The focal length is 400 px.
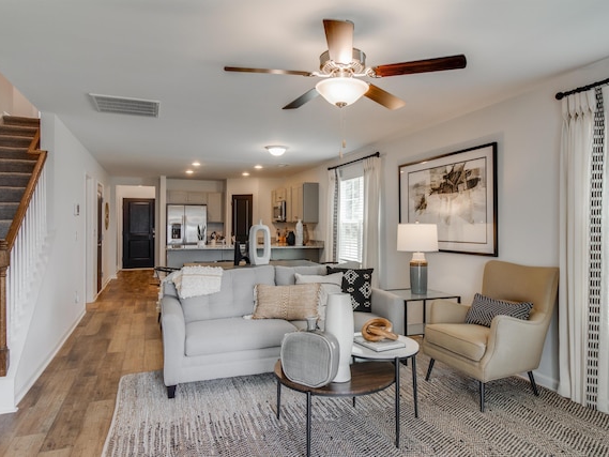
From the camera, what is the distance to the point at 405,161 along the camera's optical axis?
196 inches

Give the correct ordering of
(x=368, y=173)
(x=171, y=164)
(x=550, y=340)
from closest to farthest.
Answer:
(x=550, y=340) < (x=368, y=173) < (x=171, y=164)

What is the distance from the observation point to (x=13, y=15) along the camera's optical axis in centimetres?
216

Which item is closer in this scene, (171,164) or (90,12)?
(90,12)

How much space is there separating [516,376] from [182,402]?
2813mm

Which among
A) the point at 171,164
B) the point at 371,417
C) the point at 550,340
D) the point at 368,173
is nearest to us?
the point at 371,417

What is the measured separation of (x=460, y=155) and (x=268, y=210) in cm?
596

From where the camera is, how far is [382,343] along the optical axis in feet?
8.47

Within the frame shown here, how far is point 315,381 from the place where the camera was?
2.14 metres

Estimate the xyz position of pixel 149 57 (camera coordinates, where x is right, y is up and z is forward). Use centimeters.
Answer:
(-106, 116, 271)

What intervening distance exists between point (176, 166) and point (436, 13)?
20.7 feet

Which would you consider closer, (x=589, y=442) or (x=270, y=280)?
(x=589, y=442)

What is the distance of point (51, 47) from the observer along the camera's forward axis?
256 centimetres

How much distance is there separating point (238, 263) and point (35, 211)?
2.10m

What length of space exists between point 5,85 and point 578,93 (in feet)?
23.5

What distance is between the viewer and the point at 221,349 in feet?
10.2

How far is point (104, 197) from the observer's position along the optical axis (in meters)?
8.13

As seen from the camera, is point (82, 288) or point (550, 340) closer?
point (550, 340)

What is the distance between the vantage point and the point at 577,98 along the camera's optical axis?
9.79 feet

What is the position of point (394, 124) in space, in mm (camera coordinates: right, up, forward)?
(1027, 1185, 4559)

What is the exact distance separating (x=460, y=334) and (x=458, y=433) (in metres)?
0.75

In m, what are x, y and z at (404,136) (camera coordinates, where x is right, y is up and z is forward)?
(1.25, 1.15, 4.99)

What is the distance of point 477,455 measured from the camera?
2.28m
